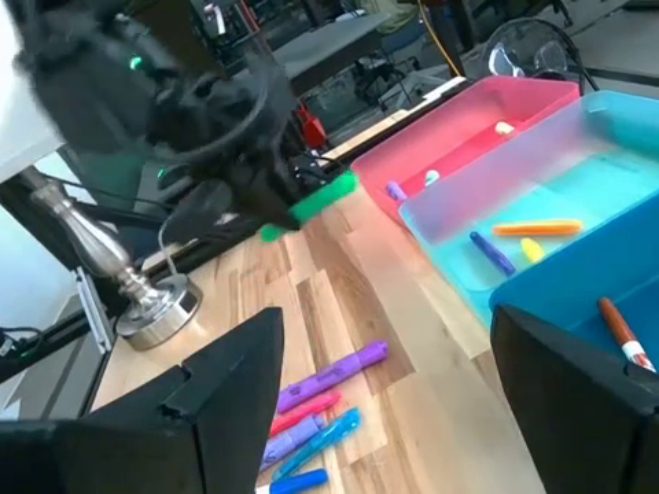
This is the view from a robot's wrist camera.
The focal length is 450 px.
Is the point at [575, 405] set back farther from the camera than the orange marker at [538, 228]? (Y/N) N
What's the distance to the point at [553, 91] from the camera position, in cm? 51.3cm
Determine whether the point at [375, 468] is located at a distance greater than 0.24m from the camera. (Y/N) Y
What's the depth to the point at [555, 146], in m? 0.473m
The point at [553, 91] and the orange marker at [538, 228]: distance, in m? 0.199m
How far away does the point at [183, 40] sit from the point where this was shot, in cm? 59.9cm
